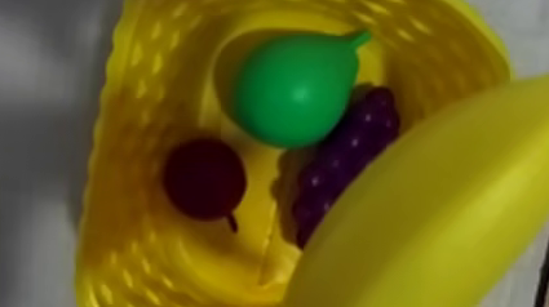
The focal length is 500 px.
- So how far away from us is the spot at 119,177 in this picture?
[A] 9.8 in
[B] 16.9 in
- A
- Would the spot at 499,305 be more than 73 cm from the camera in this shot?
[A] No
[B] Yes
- A
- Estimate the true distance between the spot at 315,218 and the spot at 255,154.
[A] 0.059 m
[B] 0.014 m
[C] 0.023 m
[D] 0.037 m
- A
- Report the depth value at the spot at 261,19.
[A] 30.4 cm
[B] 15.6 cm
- A
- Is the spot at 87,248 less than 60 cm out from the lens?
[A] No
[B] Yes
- B
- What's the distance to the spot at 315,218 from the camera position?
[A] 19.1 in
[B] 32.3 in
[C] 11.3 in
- C
